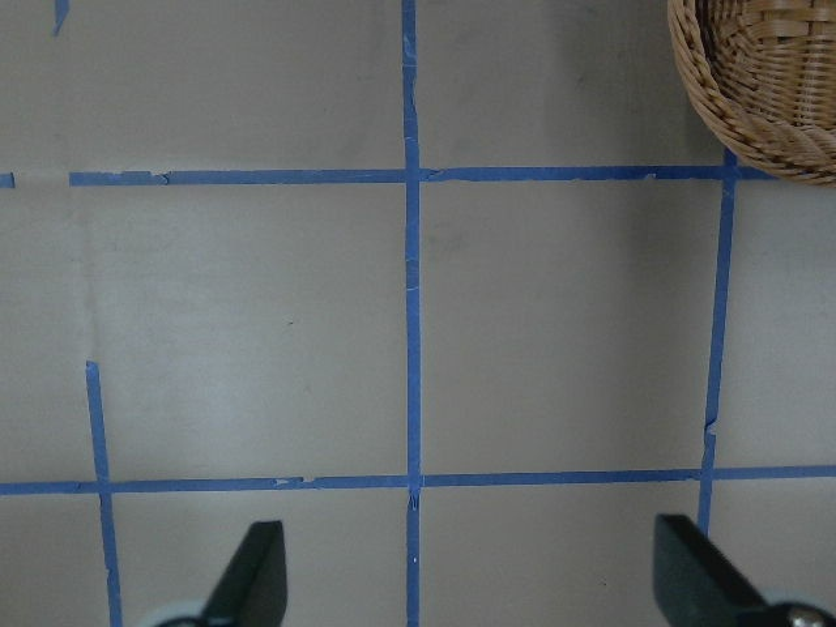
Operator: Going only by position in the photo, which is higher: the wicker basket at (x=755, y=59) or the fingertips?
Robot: The wicker basket at (x=755, y=59).
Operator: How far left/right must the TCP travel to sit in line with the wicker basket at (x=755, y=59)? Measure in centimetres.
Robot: 22.3 cm right.
